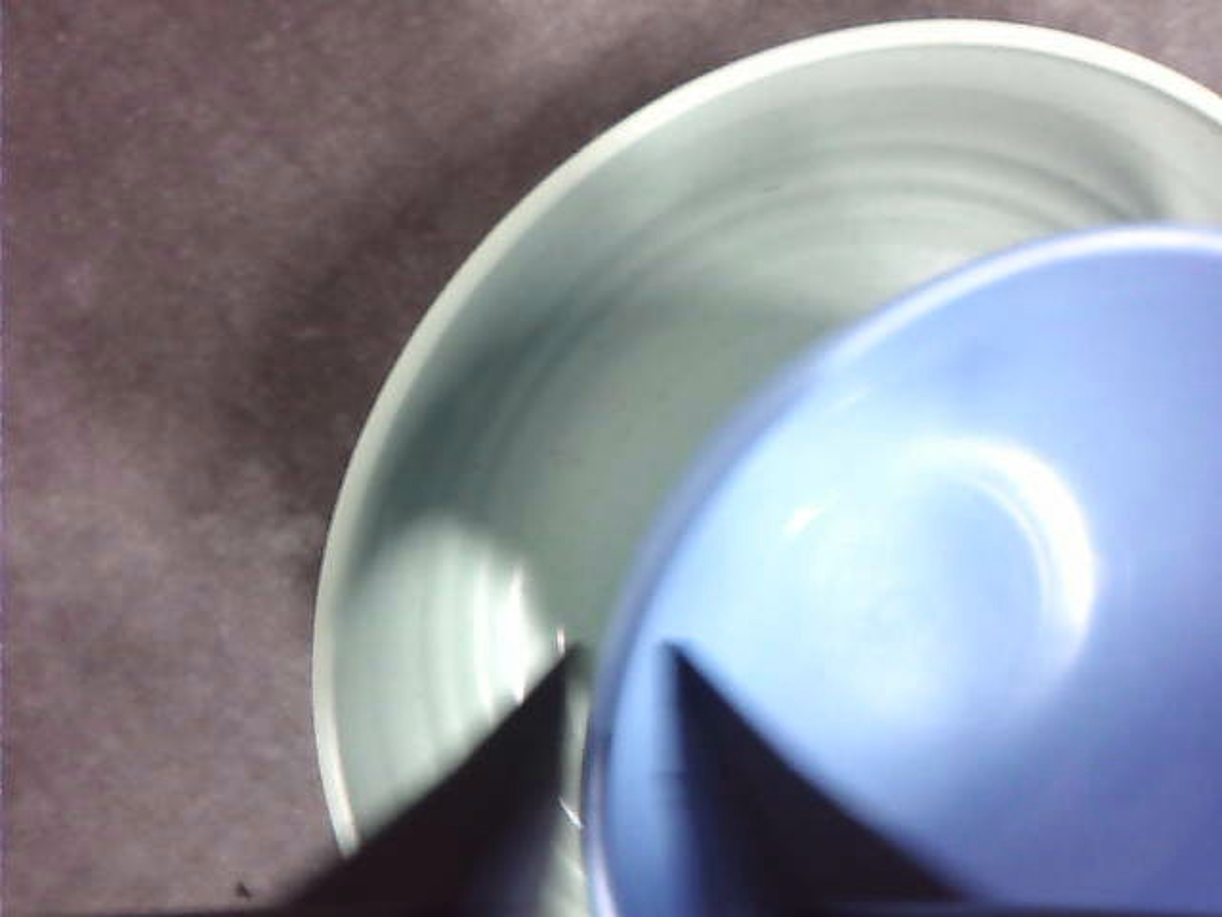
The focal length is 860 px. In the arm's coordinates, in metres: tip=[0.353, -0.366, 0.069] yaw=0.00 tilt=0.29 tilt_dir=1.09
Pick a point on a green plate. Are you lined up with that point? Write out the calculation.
Green plate: pixel (497, 497)
Going straight down, the gripper lands at: (605, 604)
Offset right in the picture ≈ -0.019 m
Offset up in the picture ≈ 0.019 m
Picture right, in the arm's axes = (cos(yaw), sin(yaw)) = (cos(0.00), sin(0.00)) = (1.000, 0.000)
Picture up, in the arm's axes = (-sin(yaw), cos(yaw)) = (0.000, 1.000)
Move = offset right × picture right + offset up × picture up = -0.019 × (1.000, 0.000) + 0.019 × (0.000, 1.000) = (-0.019, 0.019) m
New position = tip + move = (0.353, -0.366) + (-0.019, 0.019) = (0.334, -0.347) m
Distance to move = √((-0.019)² + 0.019²) = 0.027 m
Lined up (within 0.02 m)? 0.027 ≥ 0.02, so no
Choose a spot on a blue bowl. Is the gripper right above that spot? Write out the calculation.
Blue bowl: pixel (919, 593)
Going straight down, the gripper lands at: (605, 604)
Offset right in the picture ≈ 0.067 m
Offset up in the picture ≈ -0.004 m
Picture right, in the arm's axes = (cos(yaw), sin(yaw)) = (cos(0.00), sin(0.00)) = (1.000, 0.000)
Picture up, in the arm's axes = (-sin(yaw), cos(yaw)) = (0.000, 1.000)
Move = offset right × picture right + offset up × picture up = 0.067 × (1.000, 0.000) + (-0.004) × (0.000, 1.000) = (0.067, -0.004) m
New position = tip + move = (0.353, -0.366) + (0.067, -0.004) = (0.420, -0.370) m
Distance to move = √(0.067² + (-0.004)²) = 0.067 m
Lined up (within 0.02 m)? 0.067 ≥ 0.02, so no
